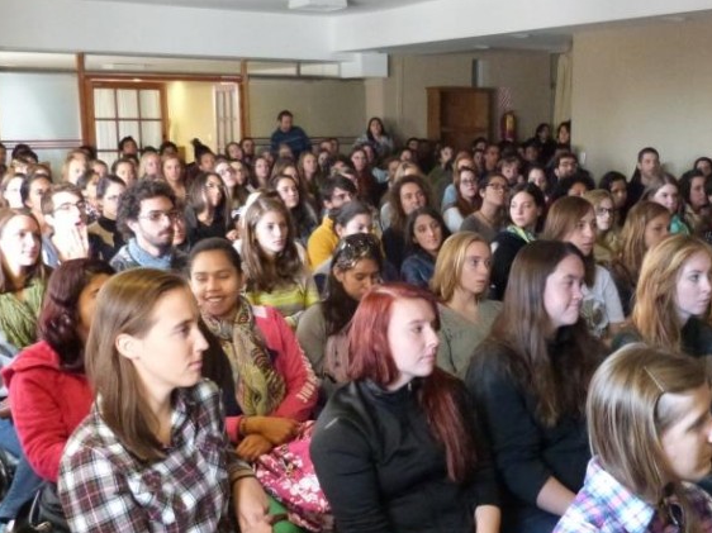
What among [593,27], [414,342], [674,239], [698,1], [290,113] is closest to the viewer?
[414,342]

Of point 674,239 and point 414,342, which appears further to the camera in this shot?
point 674,239

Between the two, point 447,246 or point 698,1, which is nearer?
point 447,246

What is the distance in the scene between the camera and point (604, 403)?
1.54 meters

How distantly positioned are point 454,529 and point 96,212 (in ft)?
16.1

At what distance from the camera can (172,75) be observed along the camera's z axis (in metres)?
11.9

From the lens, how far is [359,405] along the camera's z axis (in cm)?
209

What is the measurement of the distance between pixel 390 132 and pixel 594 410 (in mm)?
11425

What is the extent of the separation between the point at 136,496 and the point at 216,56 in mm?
10419

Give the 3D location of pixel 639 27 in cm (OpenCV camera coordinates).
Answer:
(300, -253, 937)

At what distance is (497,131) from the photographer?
1381 centimetres

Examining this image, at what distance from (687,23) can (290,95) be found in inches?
217

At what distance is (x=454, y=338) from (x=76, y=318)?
4.19ft

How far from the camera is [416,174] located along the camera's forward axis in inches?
234

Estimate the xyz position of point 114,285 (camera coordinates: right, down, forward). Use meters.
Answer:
(-0.47, 0.04, 1.84)

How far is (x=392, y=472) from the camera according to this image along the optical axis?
2048mm

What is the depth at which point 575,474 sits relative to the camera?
238 centimetres

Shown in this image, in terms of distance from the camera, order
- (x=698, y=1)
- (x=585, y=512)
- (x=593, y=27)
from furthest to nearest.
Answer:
1. (x=593, y=27)
2. (x=698, y=1)
3. (x=585, y=512)

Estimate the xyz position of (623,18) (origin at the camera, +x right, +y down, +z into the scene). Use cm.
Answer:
(236, -219, 782)

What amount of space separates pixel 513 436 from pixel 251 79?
411 inches

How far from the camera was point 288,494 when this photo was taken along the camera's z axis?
235cm

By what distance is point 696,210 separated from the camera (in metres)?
6.80
